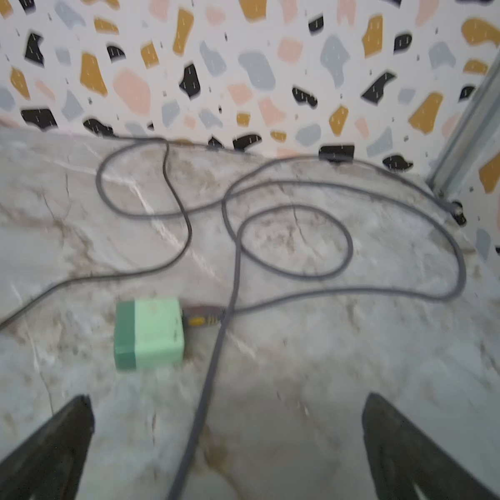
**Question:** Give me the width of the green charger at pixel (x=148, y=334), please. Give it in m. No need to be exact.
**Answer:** 0.04

